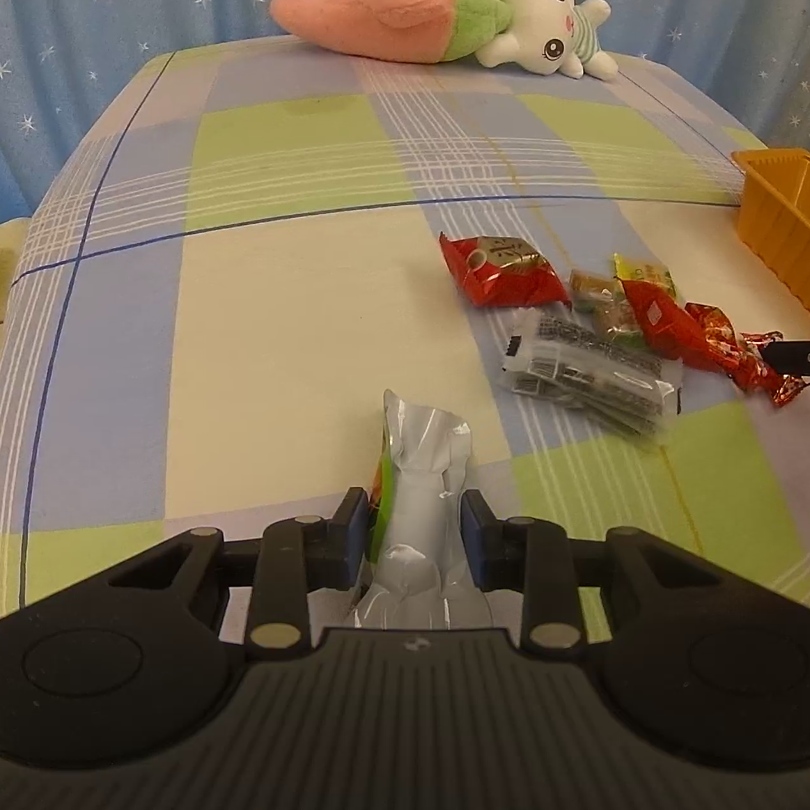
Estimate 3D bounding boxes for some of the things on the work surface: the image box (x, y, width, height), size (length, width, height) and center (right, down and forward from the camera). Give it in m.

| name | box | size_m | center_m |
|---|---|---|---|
| clear plastic snack packet | [503, 311, 179, 128] | [0.083, 0.039, 0.022] | [0.086, -0.012, 0.207] |

